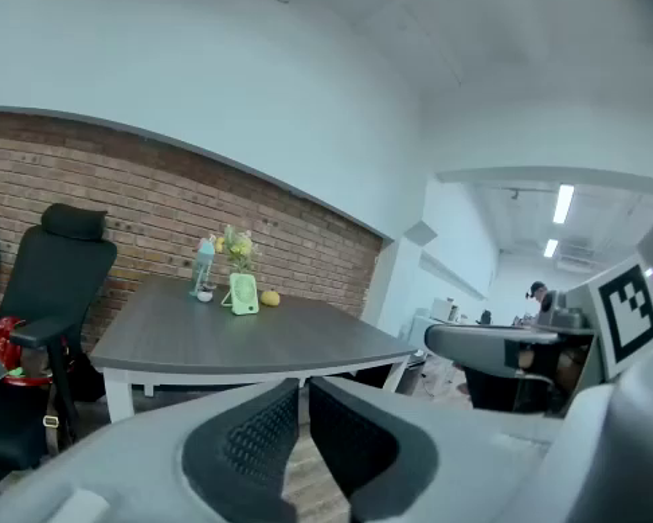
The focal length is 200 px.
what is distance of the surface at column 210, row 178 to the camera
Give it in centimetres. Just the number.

96.4

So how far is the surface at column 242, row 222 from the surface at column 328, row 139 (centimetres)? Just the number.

77.3

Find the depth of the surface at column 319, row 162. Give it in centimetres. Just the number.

121.8

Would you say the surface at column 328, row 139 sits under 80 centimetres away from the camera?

No

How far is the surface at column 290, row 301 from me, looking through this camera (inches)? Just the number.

47.4

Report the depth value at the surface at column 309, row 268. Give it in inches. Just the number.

56.9

